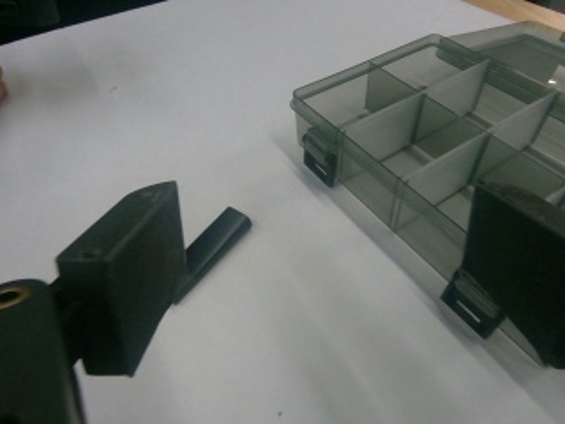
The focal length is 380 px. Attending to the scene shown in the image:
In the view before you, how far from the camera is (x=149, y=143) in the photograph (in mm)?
281

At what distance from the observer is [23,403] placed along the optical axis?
0.157 ft

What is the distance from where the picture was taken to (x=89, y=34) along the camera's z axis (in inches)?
16.01

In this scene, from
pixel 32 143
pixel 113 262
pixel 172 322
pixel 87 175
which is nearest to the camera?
pixel 113 262

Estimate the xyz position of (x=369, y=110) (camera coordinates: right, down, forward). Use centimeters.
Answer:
(6.5, -7.5, 28.1)

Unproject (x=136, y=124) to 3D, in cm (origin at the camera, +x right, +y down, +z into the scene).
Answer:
(-11.1, -6.7, 29.7)

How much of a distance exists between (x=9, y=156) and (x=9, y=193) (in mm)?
42

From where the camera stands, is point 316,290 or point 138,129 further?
point 138,129

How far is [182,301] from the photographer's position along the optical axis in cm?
19.6

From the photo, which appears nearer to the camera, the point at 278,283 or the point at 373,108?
the point at 278,283

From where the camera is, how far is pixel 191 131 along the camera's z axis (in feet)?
0.941

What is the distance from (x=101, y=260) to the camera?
68 mm

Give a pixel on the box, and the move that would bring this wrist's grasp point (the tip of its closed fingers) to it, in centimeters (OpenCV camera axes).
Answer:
(375, 189), offset (3.7, -2.0, 9.3)

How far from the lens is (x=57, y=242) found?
22.7 centimetres

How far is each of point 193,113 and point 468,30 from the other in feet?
0.883

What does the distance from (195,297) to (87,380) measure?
5.9 centimetres

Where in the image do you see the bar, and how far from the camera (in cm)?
[216, 239], 20.9 cm

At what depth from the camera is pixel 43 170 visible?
0.271 metres

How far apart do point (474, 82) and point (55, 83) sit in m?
0.345
